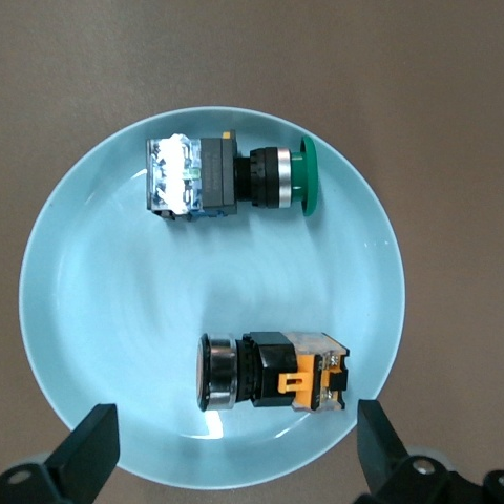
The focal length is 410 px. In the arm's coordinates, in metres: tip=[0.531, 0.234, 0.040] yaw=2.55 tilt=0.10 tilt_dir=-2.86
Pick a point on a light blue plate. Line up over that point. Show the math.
Light blue plate: pixel (123, 286)
Spot straight below the gripper: (240, 398)
Offset right in the image ≈ -0.059 m
Offset up in the image ≈ 0.048 m
Image right, in the arm's axes = (cos(yaw), sin(yaw)) = (cos(2.55), sin(2.55)) = (-0.830, 0.558)
Image up, in the arm's axes = (-sin(yaw), cos(yaw)) = (-0.558, -0.830)
Move = offset right · image right + offset up · image up = -0.059 · (-0.830, 0.558) + 0.048 · (-0.558, -0.830) = (0.022, -0.073) m
New position = tip + move = (0.531, 0.234) + (0.022, -0.073) = (0.553, 0.161) m
Distance to move = √(0.022² + (-0.073)²) = 0.076 m
Lined up to begin with (within 0.02 m)? 0.076 ≥ 0.02, so no
